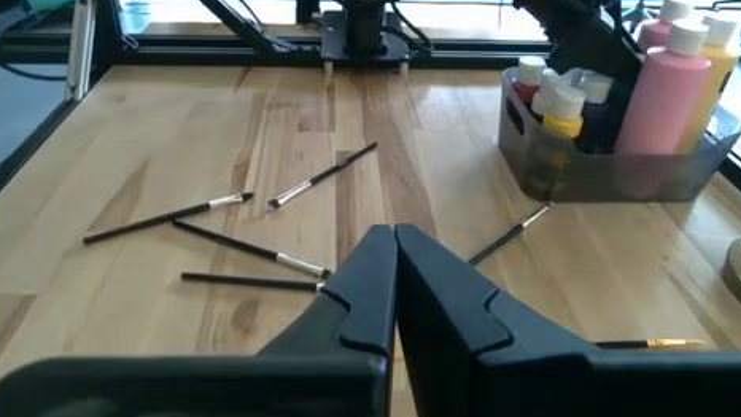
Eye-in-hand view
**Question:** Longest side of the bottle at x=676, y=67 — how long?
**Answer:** About 11.8 cm.

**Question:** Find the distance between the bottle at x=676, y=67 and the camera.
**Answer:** About 42.8 cm.

